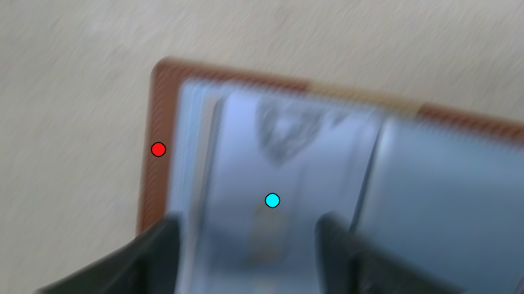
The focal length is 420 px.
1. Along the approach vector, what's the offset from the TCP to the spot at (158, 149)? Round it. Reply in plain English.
Still 3 cm.
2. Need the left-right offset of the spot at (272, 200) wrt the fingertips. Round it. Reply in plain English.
Something like 1 cm right.
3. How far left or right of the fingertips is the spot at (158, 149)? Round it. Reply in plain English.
It comes to 4 cm left.
